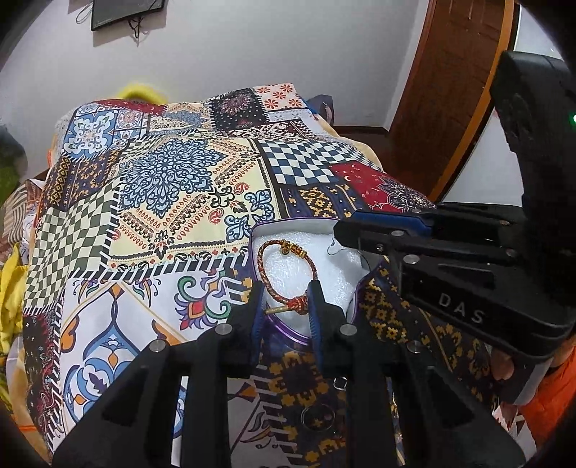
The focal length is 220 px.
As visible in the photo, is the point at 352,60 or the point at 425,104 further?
the point at 425,104

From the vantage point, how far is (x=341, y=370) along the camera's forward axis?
62mm

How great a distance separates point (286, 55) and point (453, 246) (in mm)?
1311

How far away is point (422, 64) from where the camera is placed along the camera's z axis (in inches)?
45.38

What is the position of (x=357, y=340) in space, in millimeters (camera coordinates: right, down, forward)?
(25, 39, 70)

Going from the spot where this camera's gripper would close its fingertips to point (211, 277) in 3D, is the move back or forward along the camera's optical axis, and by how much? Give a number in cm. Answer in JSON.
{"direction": "forward", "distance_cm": 2.8}

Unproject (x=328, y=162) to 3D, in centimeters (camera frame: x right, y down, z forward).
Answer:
(5.4, -9.5, 28.4)

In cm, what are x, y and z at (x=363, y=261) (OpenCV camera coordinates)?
(5.4, 2.1, 15.3)

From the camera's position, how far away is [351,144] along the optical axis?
1.377ft

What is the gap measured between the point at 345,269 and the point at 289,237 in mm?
47

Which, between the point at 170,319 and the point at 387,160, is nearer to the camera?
the point at 170,319

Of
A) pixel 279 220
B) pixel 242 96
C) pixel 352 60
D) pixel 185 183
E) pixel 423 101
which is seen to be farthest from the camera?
pixel 423 101

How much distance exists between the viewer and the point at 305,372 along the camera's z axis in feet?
0.403

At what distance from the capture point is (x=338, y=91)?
1272 millimetres

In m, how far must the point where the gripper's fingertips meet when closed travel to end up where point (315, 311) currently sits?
0.041

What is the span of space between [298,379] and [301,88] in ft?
4.737

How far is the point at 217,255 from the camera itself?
0.559ft

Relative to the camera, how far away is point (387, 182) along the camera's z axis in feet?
0.871

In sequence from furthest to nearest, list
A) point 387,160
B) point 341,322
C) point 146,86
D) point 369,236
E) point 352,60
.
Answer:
point 387,160
point 352,60
point 146,86
point 369,236
point 341,322

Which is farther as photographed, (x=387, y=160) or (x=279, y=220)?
(x=387, y=160)

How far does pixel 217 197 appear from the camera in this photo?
20.1cm

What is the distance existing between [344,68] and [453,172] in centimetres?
94.6

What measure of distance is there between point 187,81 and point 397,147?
1774 mm

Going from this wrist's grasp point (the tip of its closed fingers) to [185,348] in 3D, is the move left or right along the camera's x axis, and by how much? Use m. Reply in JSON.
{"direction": "left", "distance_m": 0.035}

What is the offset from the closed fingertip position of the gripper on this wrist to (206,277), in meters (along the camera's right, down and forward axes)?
(-0.062, -0.001, 0.026)

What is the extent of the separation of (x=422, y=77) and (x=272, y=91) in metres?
1.579

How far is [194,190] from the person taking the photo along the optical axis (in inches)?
7.68
